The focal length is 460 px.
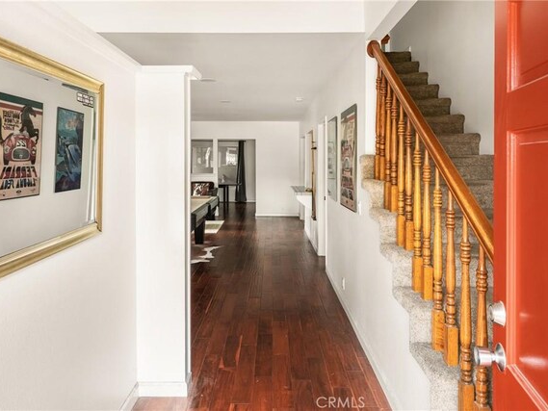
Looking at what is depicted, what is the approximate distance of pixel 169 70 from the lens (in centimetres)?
258

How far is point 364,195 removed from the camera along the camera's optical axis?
344cm

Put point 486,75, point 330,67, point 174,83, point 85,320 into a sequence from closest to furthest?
1. point 85,320
2. point 174,83
3. point 486,75
4. point 330,67

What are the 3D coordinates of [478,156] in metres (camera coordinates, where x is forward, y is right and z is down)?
(3.36, 1.50, -0.36)

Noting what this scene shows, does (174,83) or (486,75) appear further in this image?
(486,75)

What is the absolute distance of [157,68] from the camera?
2.58 m

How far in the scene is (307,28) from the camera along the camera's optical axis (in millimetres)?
3569

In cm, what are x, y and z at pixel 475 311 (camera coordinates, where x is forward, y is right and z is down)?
(215, 95, 50)

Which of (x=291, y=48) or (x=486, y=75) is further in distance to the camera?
(x=291, y=48)

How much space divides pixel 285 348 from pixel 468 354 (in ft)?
6.03

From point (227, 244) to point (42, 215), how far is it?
6263 millimetres

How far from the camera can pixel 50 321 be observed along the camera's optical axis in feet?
5.47

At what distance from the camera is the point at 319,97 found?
263 inches

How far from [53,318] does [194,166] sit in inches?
448

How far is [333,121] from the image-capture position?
205 inches

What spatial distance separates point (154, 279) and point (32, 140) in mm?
1386

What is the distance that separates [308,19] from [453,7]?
55.4 inches

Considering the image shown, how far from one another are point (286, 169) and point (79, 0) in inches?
332

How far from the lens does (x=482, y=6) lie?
347 centimetres

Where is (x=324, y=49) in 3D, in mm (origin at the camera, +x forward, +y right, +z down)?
(4072, 446, -1390)

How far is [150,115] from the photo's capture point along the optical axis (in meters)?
2.60

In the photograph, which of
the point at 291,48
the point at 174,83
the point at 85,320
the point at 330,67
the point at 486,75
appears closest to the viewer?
the point at 85,320

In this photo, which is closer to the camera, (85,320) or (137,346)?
(85,320)
